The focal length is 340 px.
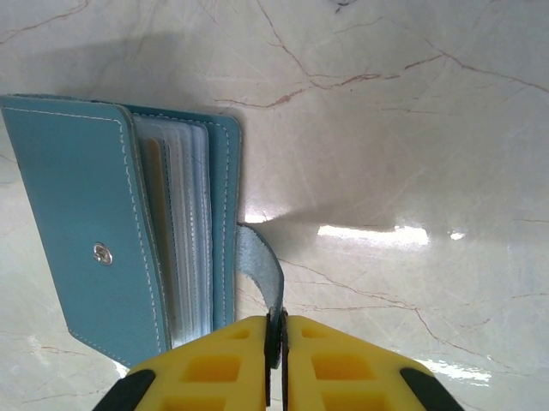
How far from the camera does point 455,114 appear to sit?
0.095 m

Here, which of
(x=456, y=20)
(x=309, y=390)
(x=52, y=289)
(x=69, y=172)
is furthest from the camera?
(x=52, y=289)

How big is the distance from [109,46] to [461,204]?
0.418 ft

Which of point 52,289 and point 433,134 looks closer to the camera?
point 433,134

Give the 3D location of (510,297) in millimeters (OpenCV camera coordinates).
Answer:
(81, 31, 113)

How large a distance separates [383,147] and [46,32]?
0.403 feet

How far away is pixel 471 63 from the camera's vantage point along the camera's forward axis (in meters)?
0.089

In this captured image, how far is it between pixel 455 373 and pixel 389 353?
0.088 meters

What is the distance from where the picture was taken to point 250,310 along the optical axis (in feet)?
0.478

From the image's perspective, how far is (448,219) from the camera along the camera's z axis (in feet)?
0.354

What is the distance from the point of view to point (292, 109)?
4.20 inches

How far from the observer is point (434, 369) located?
0.438 feet

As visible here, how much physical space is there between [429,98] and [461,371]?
10.6 cm

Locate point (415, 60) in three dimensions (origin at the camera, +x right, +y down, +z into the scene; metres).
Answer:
(0.040, -0.041, 0.092)

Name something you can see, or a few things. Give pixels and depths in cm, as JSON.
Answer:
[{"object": "holder", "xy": [77, 223], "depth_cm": 11.7}]

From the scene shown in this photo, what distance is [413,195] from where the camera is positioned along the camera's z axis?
0.353 feet

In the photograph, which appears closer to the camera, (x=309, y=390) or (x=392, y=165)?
(x=309, y=390)

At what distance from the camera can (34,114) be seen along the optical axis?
0.344ft
